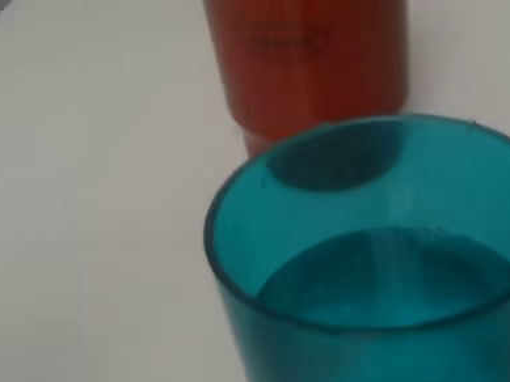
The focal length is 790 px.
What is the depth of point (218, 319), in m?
0.28
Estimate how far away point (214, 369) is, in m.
0.27
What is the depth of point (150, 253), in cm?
31.7
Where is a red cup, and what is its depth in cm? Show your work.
Location: (304, 64)
Opposite edges: (222, 77), (406, 74)
Apparent size = sqrt((406 - 222)^2 + (77 - 74)^2) = 184 px
Actual size ≈ 7.3 cm
Distance = focal length * actual size / apparent size = 790 * 7.3 / 184 = 31.3 cm
